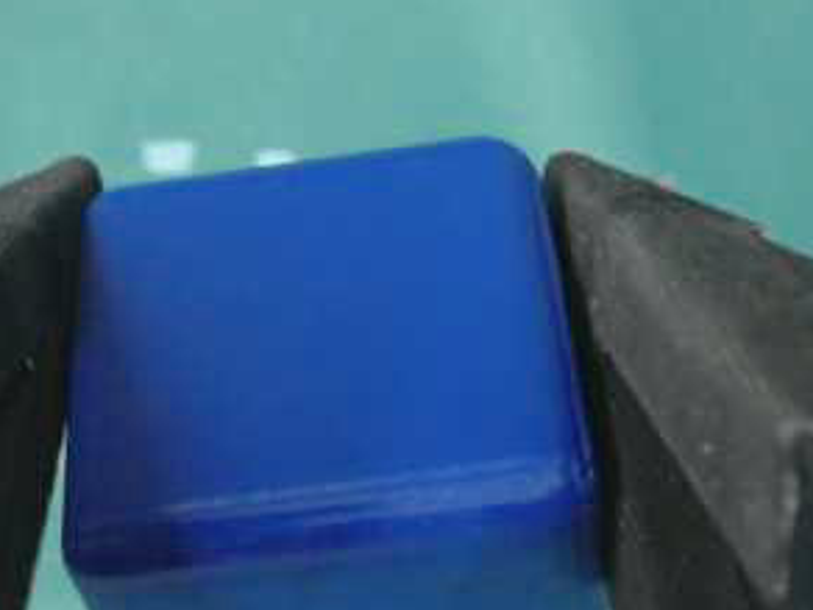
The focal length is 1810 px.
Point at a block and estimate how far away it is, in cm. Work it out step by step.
Location: (324, 413)
Opposite edges: (64, 489), (587, 429)
Span in the image = √((587 − 64)² + (489 − 429)²) = 526 px
Real span ≈ 3.8 cm
Depth = focal length × real span / span in the image = 1810 × 3.8 / 526 = 13.1 cm
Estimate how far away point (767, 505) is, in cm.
9.4
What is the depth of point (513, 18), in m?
0.363
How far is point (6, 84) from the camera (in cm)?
34.9
